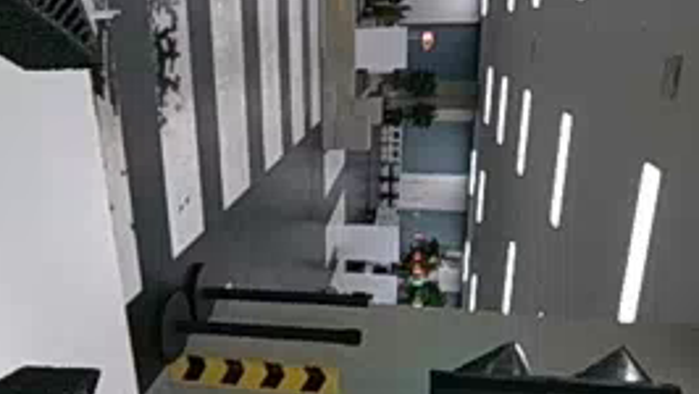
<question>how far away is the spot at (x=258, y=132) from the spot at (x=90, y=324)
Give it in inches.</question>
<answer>My estimate is 135.4 inches.</answer>
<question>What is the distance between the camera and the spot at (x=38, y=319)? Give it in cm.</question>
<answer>The depth is 52.1 centimetres.</answer>
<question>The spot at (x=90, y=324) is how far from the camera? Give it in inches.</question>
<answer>Estimated at 24.0 inches.</answer>
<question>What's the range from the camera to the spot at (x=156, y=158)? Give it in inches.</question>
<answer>The camera is 94.9 inches from the spot at (x=156, y=158).</answer>
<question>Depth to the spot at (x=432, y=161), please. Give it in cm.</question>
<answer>1451.5 centimetres.</answer>
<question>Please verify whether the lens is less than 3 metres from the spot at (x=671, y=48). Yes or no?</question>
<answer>No.</answer>
